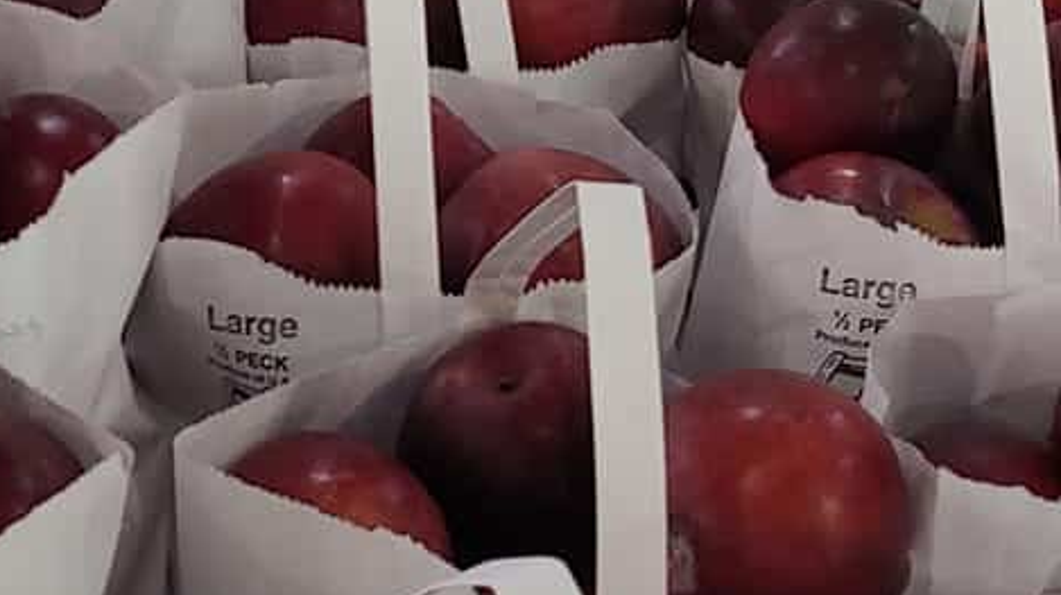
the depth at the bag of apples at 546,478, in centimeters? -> 114.4 cm.
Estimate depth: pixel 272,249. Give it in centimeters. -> 125.9 cm.
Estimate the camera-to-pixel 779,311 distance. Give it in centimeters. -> 124.9 cm.
